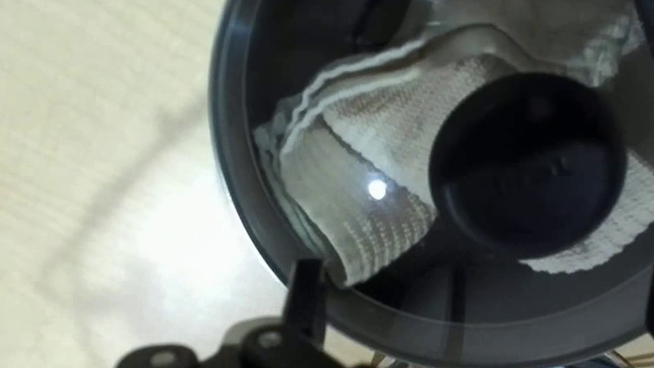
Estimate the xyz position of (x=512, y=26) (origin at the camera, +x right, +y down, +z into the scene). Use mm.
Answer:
(68, -57, 219)

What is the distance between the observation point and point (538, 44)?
8.76 inches

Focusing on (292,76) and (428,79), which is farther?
(292,76)

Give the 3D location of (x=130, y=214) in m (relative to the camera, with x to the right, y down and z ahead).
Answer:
(-0.108, 0.017, 0.344)

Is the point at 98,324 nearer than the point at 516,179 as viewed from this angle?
No

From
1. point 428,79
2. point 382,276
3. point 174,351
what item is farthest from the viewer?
point 382,276

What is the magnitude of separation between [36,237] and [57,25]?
0.120 m

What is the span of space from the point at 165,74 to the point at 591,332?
0.779 feet

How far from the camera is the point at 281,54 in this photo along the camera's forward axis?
237mm

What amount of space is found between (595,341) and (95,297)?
0.278 metres

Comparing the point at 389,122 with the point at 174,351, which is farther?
the point at 389,122

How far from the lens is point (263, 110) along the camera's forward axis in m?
0.241

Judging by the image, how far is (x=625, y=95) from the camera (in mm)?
242

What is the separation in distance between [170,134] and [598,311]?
0.747 ft

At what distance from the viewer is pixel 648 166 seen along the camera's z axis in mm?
217

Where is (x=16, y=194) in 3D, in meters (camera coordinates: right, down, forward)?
(-0.170, 0.007, 0.348)

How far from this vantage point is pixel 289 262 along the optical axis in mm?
251

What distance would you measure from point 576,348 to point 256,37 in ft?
0.596

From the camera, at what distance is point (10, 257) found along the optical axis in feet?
1.187

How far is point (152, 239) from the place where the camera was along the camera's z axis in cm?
34.7

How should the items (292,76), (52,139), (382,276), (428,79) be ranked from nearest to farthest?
(428,79) < (292,76) < (382,276) < (52,139)

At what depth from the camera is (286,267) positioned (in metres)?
0.250

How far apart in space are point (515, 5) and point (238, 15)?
10.0cm
